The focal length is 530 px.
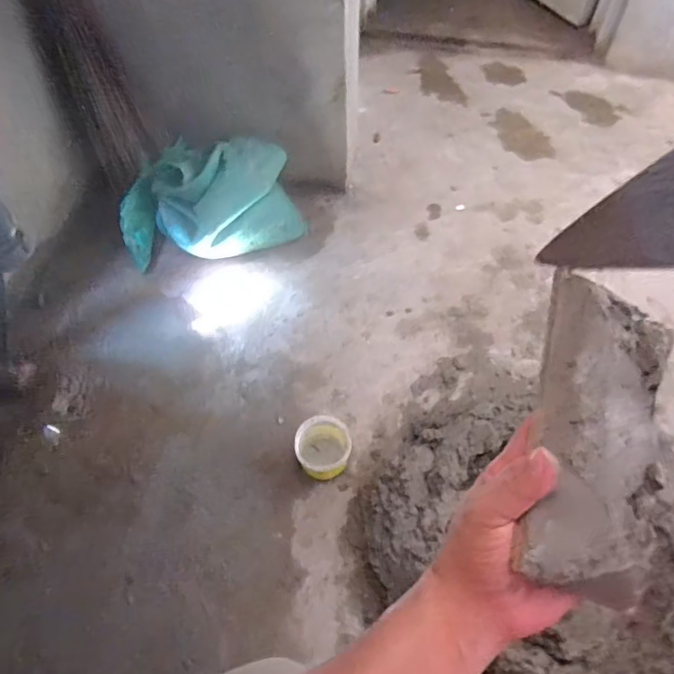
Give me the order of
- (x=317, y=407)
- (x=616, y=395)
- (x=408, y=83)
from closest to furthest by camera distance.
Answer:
(x=616, y=395), (x=317, y=407), (x=408, y=83)

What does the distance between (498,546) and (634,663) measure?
19.35 inches

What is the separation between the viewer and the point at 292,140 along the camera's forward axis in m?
1.084

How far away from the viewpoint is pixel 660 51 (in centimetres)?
136.9

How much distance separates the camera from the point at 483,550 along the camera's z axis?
0.300 m

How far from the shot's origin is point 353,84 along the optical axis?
3.321 feet

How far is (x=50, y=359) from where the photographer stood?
0.897m

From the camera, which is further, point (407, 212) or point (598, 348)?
point (407, 212)

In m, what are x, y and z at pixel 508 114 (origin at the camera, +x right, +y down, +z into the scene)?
(0.431, -0.560, 1.323)

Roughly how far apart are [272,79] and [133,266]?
17.63 inches

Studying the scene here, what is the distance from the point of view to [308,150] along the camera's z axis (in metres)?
1.089

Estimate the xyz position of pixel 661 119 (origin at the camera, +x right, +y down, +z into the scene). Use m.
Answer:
(0.799, -0.533, 1.291)

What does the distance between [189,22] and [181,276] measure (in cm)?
45.7

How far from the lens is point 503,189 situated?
115.0 centimetres

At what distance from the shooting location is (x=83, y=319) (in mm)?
956

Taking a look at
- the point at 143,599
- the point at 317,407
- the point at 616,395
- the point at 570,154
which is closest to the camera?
the point at 616,395

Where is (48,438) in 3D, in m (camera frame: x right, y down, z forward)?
(-0.459, 0.162, 0.834)

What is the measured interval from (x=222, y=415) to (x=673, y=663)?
682mm

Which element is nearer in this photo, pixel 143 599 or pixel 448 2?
pixel 143 599

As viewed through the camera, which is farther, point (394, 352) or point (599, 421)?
point (394, 352)

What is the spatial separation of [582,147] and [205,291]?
943 millimetres

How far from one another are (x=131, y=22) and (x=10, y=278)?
49.8 cm

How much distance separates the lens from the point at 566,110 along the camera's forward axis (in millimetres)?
1328
